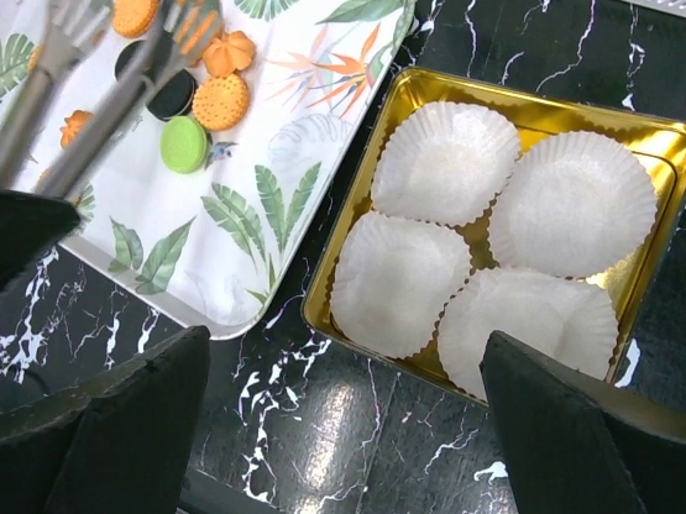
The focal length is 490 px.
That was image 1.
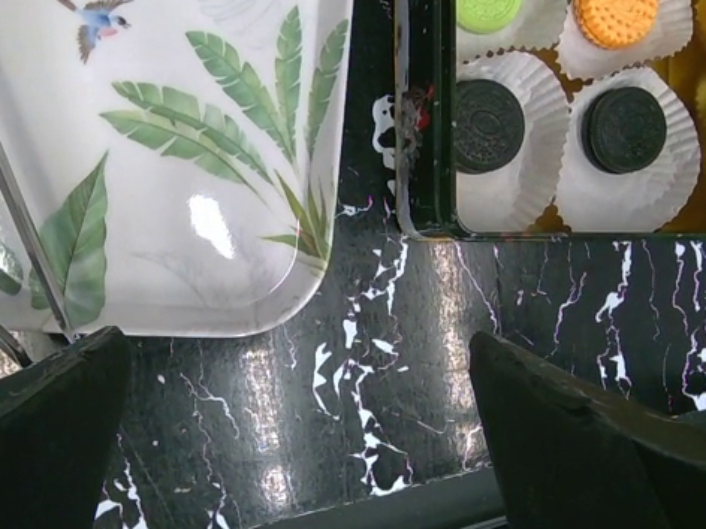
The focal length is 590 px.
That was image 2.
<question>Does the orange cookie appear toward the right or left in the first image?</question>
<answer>left</answer>
